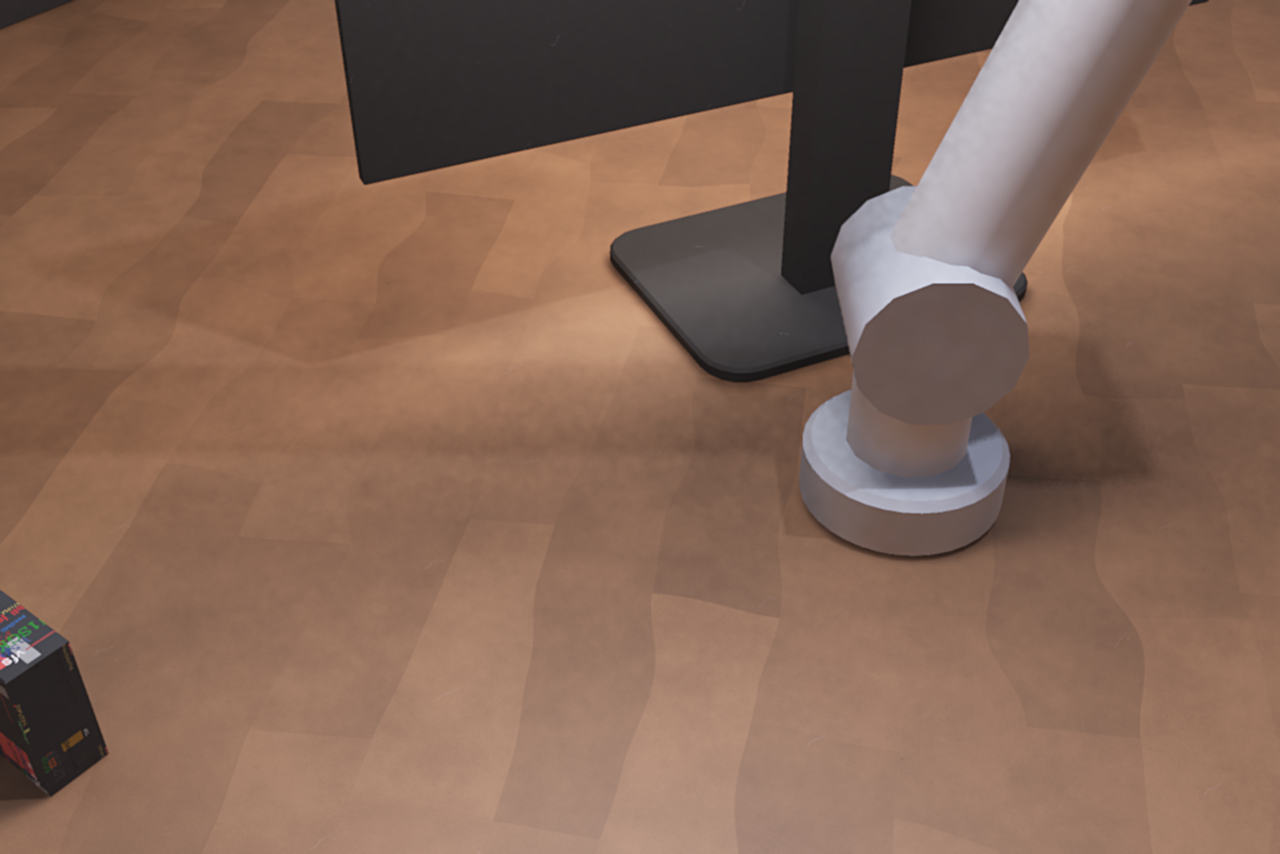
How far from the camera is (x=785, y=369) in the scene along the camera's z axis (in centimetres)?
80.9

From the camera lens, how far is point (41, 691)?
0.559 metres

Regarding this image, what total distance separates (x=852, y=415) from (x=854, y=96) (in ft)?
0.659

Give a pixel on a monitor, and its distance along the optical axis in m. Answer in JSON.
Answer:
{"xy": [657, 69], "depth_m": 0.758}

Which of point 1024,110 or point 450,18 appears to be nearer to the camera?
point 1024,110

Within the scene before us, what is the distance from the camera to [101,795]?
586mm

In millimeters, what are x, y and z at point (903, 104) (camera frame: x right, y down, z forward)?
(198, -242, 1083)

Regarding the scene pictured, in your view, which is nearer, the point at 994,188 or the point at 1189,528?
the point at 994,188

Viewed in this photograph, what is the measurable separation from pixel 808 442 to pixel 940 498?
73mm

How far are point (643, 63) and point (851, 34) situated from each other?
0.113m

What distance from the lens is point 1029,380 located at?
31.77 inches

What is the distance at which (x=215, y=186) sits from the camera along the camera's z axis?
987 mm

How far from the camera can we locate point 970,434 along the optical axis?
71.3 centimetres

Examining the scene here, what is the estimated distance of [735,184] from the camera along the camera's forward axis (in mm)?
986

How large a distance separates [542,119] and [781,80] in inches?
5.60

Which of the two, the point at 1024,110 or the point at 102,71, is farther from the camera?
the point at 102,71

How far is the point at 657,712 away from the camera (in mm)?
619

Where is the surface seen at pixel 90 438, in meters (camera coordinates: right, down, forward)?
(-0.294, 0.006, 0.770)
